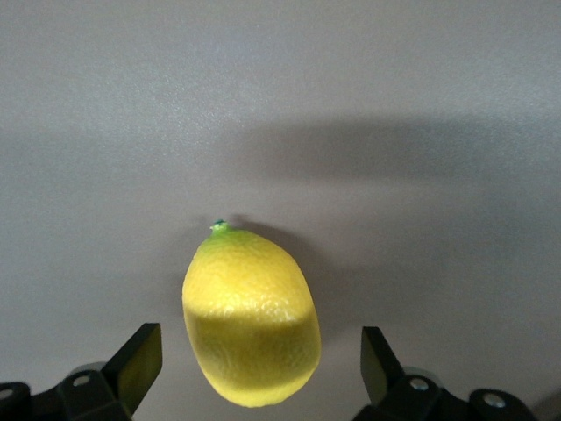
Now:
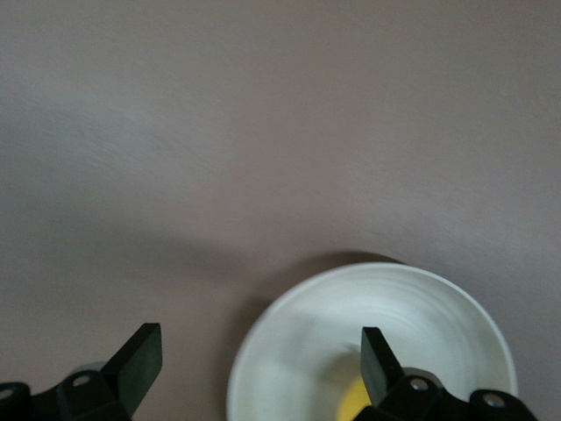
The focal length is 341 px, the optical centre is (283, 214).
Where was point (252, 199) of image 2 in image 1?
out of view
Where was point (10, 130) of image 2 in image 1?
[463, 50]
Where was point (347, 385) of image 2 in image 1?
out of view
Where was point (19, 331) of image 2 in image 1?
[514, 300]
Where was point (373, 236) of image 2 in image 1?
out of view
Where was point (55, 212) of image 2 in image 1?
[540, 141]
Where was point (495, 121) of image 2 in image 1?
out of view
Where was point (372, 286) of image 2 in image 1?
out of view
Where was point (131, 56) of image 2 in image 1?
out of view
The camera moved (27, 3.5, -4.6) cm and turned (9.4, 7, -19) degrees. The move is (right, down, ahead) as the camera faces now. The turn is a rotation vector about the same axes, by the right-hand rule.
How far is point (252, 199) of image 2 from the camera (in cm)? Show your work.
Same point in image 1: out of view, so can't triangulate
Depth ≈ 24.0 cm
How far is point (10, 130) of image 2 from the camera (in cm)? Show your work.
Same point in image 1: (463, 50)
Lens distortion: small
Corrected for the turn = (463, 50) rotated by (-9.4, -7, 19) degrees = (436, 173)
Disparity in x = 436 - 10 = 426 px
Pixels from centre = 436 - 283 = 153 px
Depth = (focal length * move right - pixels from centre * move ahead) / disparity = (341 * 27 - 153 * (-4.6)) / 426 = (9207 - (-703.8)) / 426 = 9910.8 / 426 = 23.3 cm
